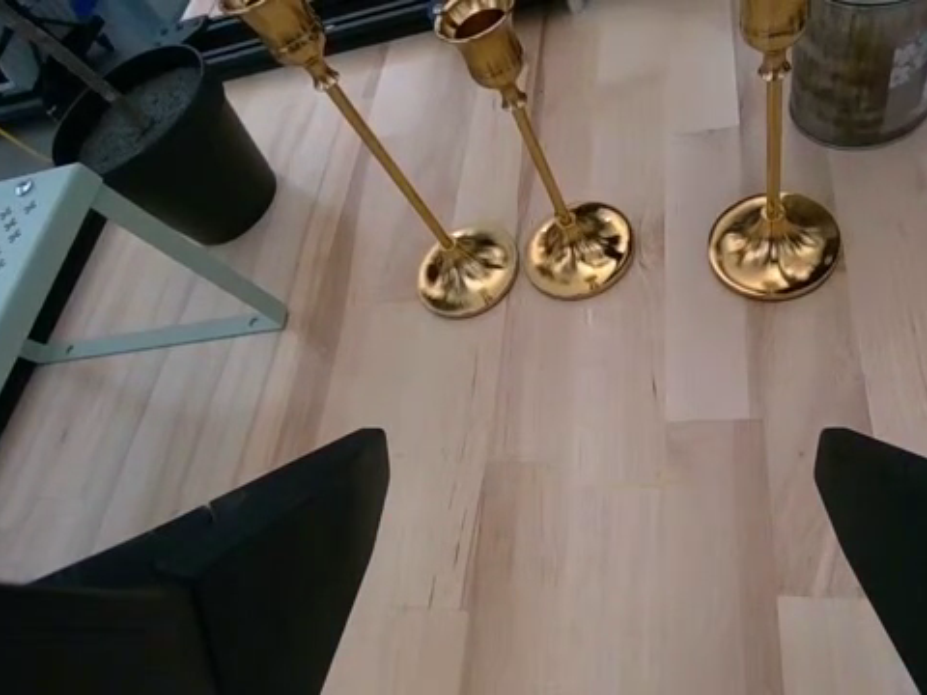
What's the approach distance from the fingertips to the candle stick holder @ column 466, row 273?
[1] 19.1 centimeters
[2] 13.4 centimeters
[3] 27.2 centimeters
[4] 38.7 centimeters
3
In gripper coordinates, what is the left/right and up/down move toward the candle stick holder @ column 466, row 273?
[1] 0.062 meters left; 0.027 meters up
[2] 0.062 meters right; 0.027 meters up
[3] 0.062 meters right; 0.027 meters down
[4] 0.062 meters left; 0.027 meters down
4
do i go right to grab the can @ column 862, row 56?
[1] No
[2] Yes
2
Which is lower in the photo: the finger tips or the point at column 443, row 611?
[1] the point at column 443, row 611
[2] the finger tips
1
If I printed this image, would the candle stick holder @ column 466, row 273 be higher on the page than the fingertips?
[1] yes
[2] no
1
